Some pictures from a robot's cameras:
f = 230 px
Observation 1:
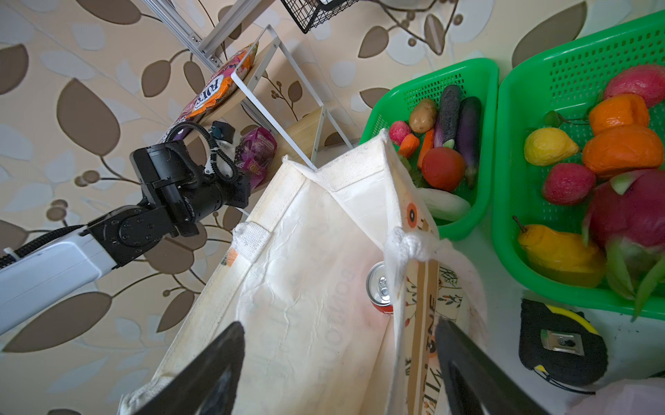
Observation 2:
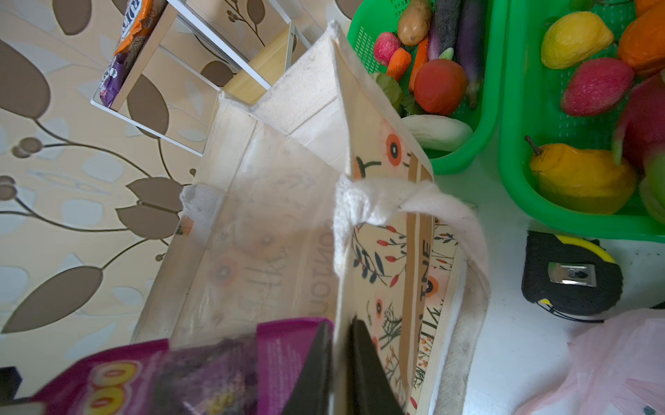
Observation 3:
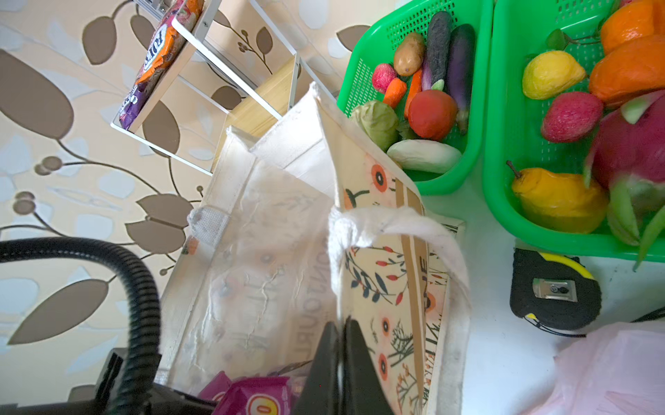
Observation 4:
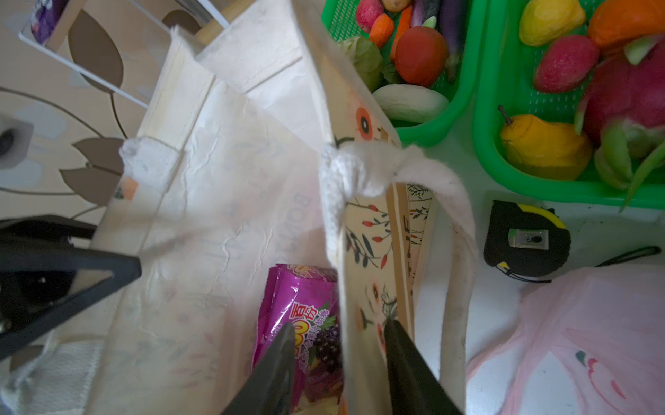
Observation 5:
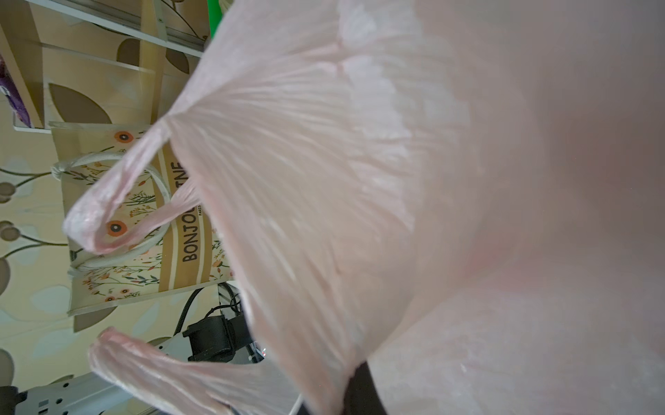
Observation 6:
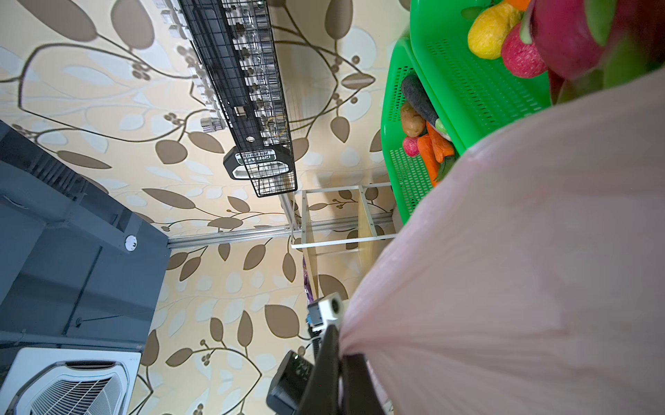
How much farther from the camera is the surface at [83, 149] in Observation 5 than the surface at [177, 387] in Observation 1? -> 35.2 centimetres
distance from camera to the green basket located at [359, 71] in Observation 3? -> approximately 49.9 centimetres
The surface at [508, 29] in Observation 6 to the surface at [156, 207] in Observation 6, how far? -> approximately 98.8 centimetres
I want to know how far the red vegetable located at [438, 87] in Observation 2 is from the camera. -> approximately 33.0 centimetres
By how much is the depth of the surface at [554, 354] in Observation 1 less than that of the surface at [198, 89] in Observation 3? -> 43.6 centimetres
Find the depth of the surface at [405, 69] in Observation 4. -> approximately 33.9 centimetres
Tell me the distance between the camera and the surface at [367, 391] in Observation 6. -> approximately 6.1 centimetres
